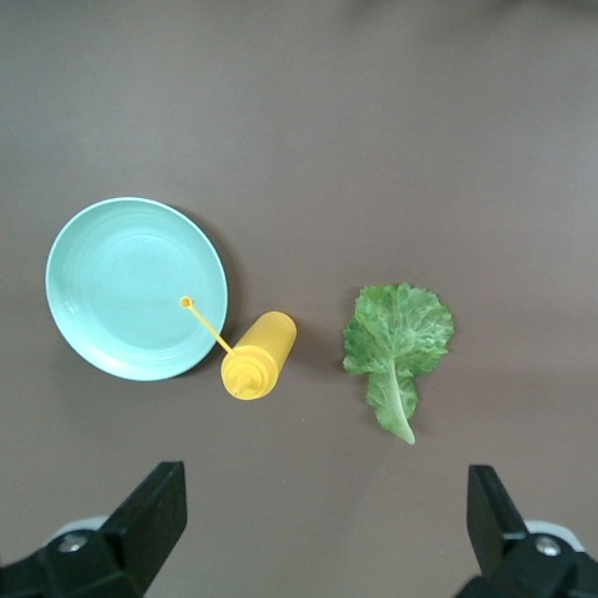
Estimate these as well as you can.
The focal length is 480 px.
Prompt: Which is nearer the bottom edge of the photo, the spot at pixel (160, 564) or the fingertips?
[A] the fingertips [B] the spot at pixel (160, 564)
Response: [B]

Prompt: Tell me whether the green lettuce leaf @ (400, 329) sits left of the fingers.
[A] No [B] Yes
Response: [A]

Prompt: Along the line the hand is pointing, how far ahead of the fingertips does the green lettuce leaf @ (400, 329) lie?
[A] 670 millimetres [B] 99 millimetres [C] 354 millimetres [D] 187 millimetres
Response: [C]

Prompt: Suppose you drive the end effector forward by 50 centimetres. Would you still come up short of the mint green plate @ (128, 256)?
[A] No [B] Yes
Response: [A]

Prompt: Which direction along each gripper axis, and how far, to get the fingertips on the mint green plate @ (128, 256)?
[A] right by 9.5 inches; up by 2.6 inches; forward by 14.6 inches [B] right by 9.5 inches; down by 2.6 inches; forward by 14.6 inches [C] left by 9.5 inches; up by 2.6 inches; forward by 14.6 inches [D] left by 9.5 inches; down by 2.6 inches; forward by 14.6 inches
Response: [C]

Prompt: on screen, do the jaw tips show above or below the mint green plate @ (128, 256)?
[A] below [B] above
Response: [A]

